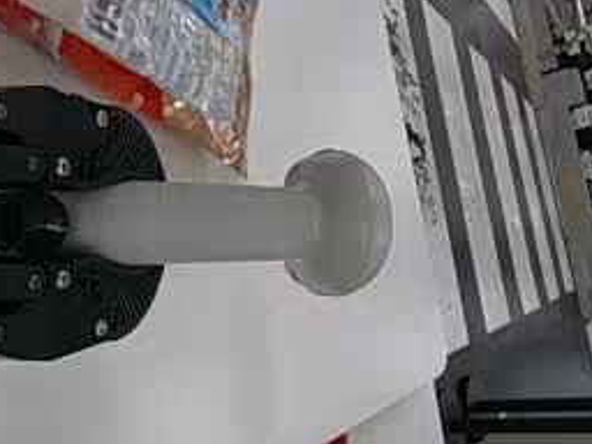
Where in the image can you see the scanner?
[216, 223]

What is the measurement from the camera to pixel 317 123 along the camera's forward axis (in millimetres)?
496

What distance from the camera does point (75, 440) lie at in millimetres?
262

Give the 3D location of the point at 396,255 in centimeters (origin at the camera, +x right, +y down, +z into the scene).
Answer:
(11.5, 3.8, 56.9)

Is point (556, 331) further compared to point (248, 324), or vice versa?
point (556, 331)

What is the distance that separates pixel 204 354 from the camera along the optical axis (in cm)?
33.5

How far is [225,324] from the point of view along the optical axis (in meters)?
0.35

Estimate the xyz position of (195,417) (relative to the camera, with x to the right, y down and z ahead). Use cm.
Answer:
(-6.3, 12.3, 31.9)

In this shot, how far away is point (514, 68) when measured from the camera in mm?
5518

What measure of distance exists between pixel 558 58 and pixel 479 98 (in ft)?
10.61

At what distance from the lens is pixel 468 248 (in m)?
3.01

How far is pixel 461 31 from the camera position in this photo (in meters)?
3.98

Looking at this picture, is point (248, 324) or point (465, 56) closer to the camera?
point (248, 324)

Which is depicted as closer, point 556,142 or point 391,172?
point 391,172

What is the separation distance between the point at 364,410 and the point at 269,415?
12.8 centimetres

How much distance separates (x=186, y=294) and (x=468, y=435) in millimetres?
2441

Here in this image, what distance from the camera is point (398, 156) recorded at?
61.4 centimetres

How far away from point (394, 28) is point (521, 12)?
4.33 m
